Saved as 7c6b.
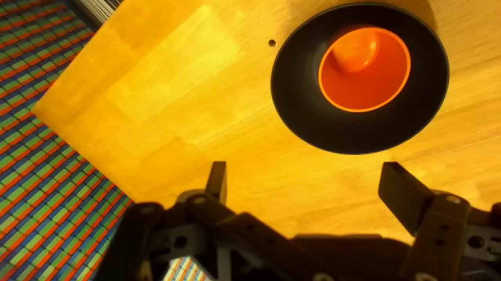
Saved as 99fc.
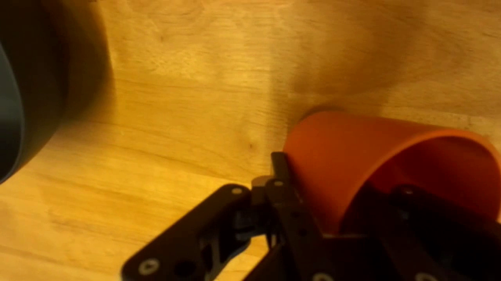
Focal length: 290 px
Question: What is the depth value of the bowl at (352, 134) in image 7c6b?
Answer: about 36.8 cm

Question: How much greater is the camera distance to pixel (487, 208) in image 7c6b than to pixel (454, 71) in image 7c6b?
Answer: about 10.4 cm

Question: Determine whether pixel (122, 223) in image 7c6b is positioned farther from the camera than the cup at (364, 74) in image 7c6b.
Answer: nope

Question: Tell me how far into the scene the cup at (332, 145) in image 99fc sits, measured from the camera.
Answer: about 13.0 cm

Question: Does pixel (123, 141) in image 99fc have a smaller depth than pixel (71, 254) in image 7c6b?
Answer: yep

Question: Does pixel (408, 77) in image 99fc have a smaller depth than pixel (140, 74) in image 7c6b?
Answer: yep

